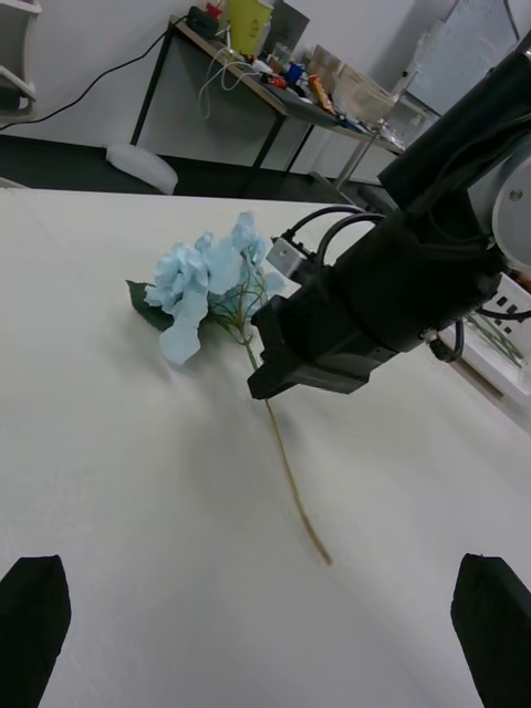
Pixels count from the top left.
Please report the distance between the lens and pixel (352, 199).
3.92 metres.
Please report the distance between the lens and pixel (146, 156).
2.26 metres.
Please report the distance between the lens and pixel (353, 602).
0.31 metres.
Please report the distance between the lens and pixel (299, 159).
3.66 metres.
